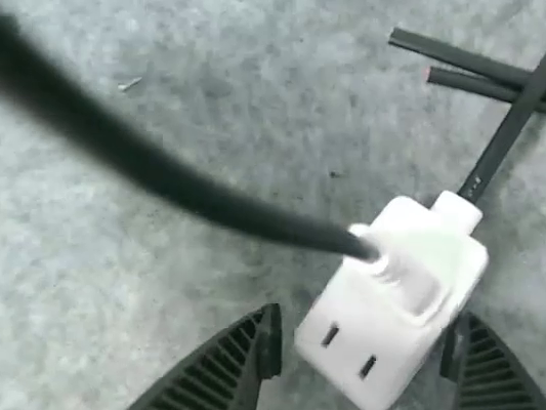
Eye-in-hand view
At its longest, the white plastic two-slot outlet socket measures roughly 6 cm.
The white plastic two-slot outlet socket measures 3 cm across.
